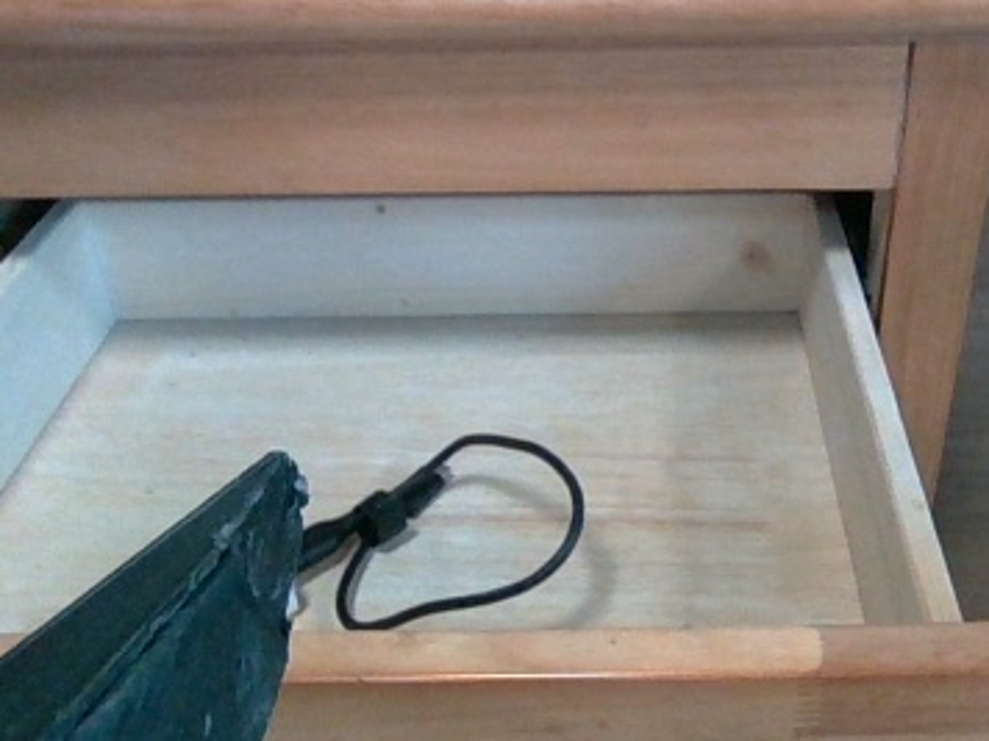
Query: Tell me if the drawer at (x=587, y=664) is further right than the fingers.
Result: No
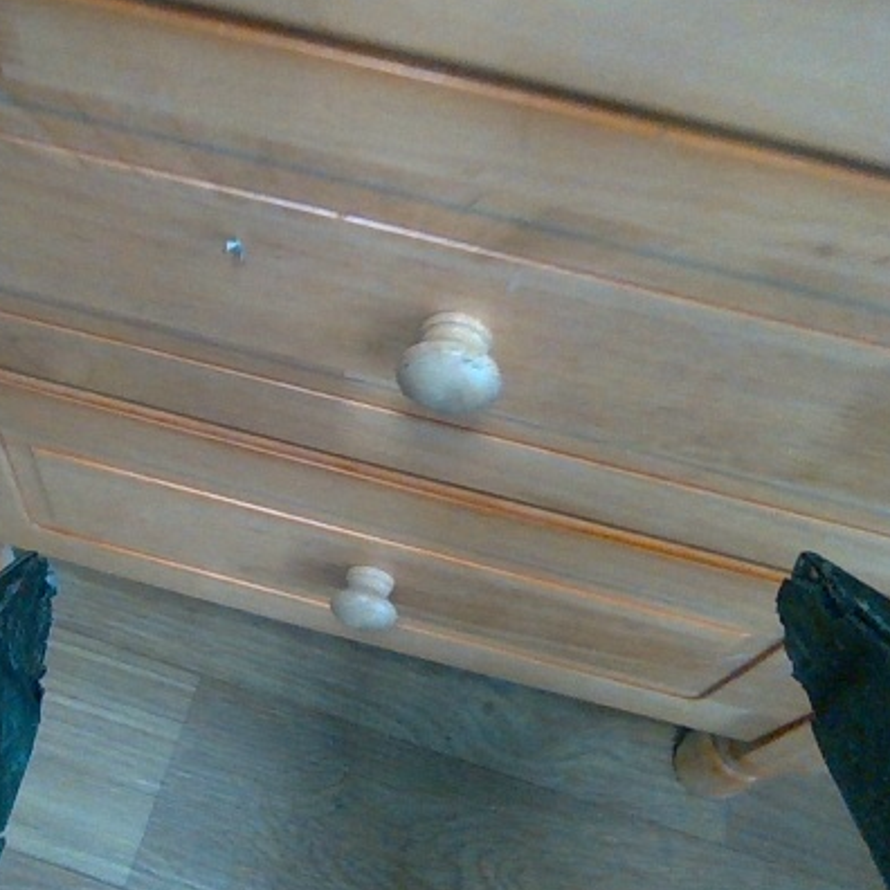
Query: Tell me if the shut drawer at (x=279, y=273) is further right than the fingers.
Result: No
